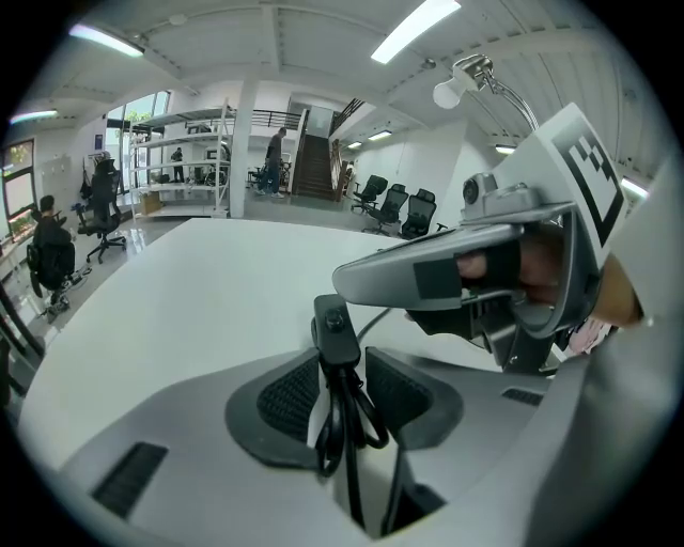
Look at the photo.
3D distance between the surface at (x=292, y=313) and the surface at (x=203, y=238): 24.9 cm
real distance the surface at (x=304, y=288) to the surface at (x=359, y=271): 12.0 cm
the surface at (x=202, y=258) z-depth: 20.1 cm
Euclidean the surface at (x=379, y=141)–the surface at (x=202, y=258): 583.1 cm
the surface at (x=234, y=314) depth estimate: 14.1 cm
the surface at (x=203, y=238) distance from viewpoint: 24.6 cm
the surface at (x=304, y=288) depth value: 19.9 cm
the surface at (x=359, y=271) depth estimate: 9.7 cm
